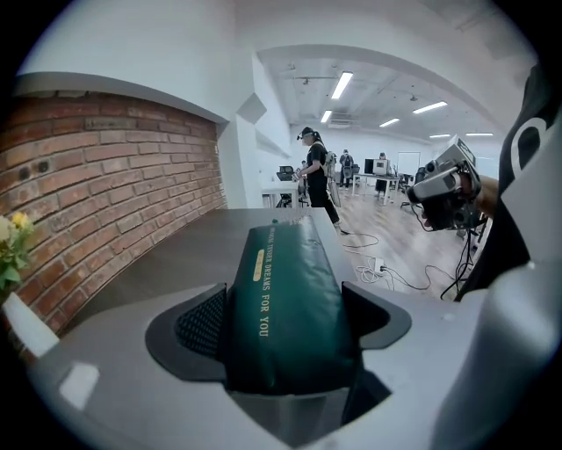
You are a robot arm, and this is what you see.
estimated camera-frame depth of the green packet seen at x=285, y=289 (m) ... 0.084
